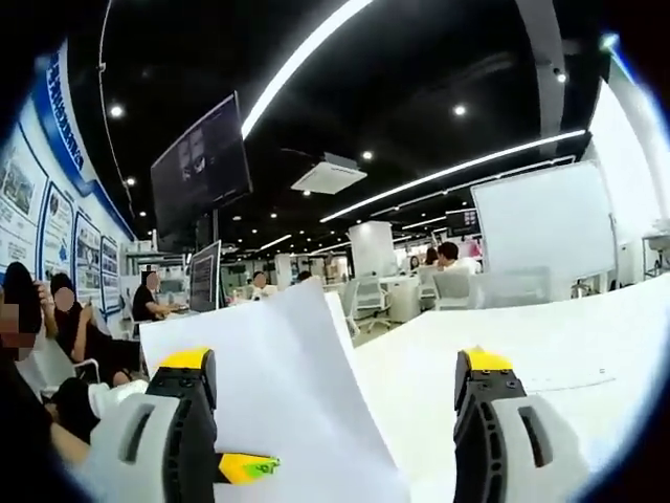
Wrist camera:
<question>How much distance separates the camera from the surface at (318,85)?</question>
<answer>1.85m</answer>
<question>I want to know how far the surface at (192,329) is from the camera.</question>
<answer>0.19m</answer>
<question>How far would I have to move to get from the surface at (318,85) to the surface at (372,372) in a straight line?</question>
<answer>2.54m</answer>
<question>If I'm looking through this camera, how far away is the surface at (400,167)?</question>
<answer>3.72m</answer>
